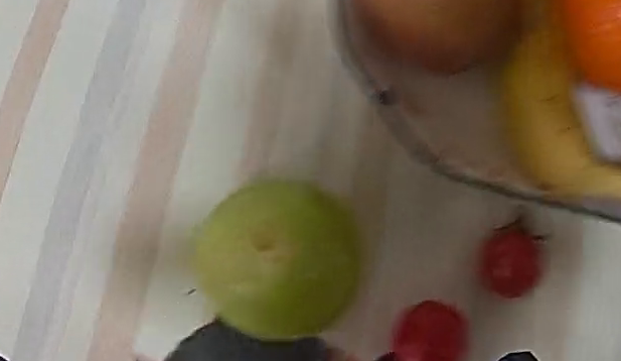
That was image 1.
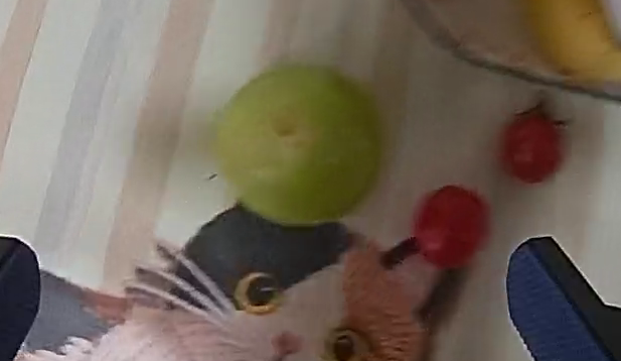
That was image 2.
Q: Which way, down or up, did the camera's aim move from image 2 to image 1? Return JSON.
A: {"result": "up"}
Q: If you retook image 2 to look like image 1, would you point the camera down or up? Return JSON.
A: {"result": "up"}
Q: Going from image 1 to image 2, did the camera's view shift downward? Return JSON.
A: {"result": "yes"}
